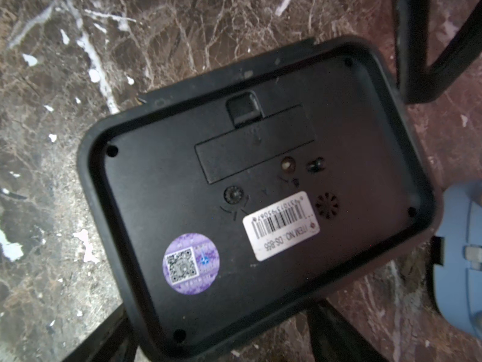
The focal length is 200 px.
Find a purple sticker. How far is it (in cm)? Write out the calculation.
Pixel: (192, 256)
Endpoints: (162, 263), (219, 263)
Size in the image = 219 - 162 = 57 px
Physical size ≈ 2.3 cm
Depth = focal length * physical size / size in the image = 200 * 2.3 / 57 = 8.1 cm
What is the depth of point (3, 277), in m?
0.108
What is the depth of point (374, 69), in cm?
9.7
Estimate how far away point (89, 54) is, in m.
0.124
